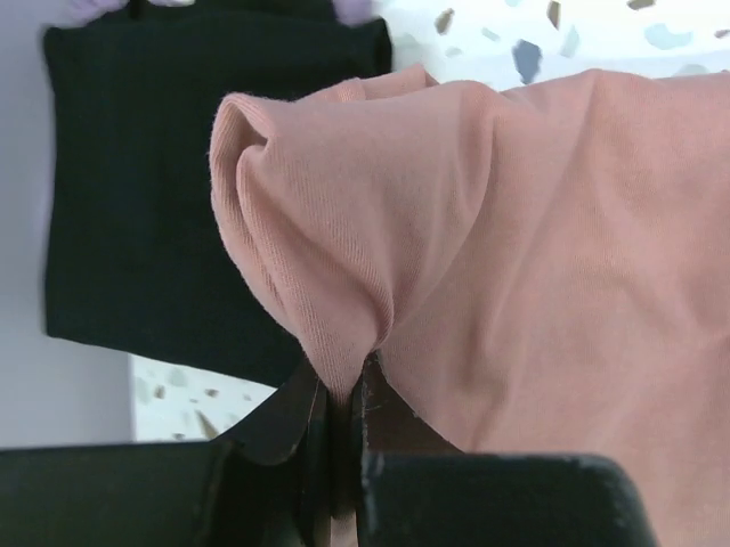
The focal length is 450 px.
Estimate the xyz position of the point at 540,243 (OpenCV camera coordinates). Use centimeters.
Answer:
(6.7, -1.4, 17.8)

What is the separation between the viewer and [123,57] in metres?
0.28

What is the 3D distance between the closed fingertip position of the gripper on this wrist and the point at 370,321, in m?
0.04

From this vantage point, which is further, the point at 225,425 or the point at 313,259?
the point at 225,425

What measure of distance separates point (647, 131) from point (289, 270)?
0.15m

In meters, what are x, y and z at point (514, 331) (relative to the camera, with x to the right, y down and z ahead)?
(0.057, 0.021, 0.177)

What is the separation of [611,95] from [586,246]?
0.06 meters

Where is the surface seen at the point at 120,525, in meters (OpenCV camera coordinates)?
(-0.017, 0.017, 0.029)

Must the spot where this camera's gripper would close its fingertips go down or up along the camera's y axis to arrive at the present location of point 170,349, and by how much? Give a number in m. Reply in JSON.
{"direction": "down", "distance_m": 0.023}

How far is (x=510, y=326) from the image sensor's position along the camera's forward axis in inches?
6.94

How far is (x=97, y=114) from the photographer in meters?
0.29

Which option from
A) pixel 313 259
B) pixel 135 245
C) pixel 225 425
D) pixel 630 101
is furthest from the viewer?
pixel 225 425

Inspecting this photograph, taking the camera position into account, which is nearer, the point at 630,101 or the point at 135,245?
the point at 630,101

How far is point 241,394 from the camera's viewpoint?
1.064 ft

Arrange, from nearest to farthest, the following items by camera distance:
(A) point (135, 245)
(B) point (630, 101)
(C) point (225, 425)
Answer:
1. (B) point (630, 101)
2. (A) point (135, 245)
3. (C) point (225, 425)

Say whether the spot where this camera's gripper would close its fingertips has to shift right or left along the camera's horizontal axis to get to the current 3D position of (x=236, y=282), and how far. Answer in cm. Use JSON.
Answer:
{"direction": "left", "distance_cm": 7.4}

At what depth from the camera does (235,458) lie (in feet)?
0.12

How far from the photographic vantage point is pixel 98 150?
0.30 meters

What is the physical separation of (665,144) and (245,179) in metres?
0.16

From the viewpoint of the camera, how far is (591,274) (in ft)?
0.59

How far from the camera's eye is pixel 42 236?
0.33 metres

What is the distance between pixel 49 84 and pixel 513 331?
1.152 feet

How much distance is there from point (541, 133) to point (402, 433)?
5.53 inches

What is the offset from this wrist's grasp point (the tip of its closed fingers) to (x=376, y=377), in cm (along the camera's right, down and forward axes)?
(0.9, 0.0, -4.0)

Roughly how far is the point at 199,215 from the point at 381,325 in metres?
0.20

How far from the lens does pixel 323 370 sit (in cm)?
10.2

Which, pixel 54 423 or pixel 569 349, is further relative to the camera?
pixel 54 423
